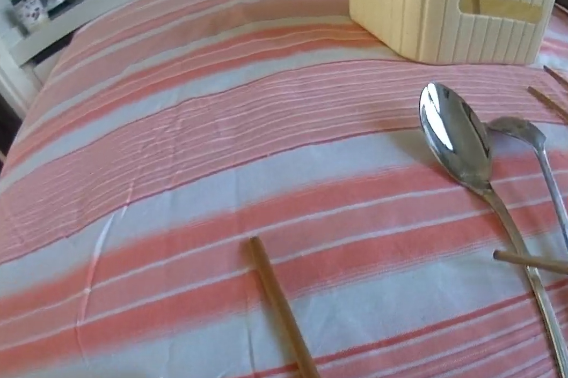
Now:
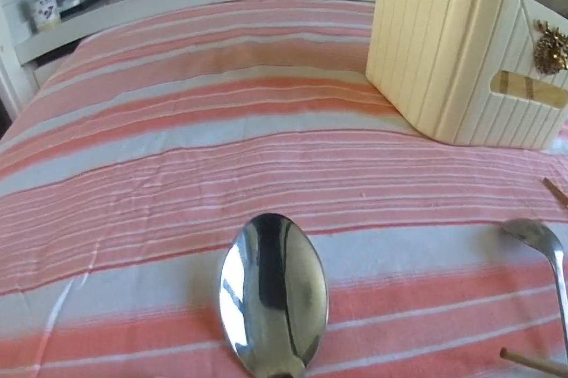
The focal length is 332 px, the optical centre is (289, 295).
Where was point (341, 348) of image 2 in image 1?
[350, 226]
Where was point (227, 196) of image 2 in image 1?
[240, 127]
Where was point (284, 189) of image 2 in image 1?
[288, 114]
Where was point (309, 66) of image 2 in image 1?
[298, 16]
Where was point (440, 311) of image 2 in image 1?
[435, 193]
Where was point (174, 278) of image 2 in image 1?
[203, 193]
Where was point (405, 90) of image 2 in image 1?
[386, 23]
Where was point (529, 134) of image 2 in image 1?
[509, 49]
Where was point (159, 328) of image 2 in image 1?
[194, 233]
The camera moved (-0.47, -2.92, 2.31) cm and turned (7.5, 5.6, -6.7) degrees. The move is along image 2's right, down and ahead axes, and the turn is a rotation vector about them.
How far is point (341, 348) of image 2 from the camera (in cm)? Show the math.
Match in image 1: (350, 226)
Lens distortion: small
Corrected for the turn = (350, 226) rotated by (-7.5, -5.6, 6.7) degrees = (321, 276)
Disparity in y = 276 - 348 = -72 px
Pixels from centre = 276 - 295 = -19 px
Depth = (focal length * move down - pixels from centre * move ahead) / disparity = (332 * (-2.92) - (-19) * 2.31) / (-72) = (-969.44 - (-43.89)) / (-72) = -925.55 / (-72) = 12.9 cm
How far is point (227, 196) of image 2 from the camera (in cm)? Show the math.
Match in image 1: (240, 127)
Lens distortion: too large to triangulate
Estimated depth: about 16.1 cm
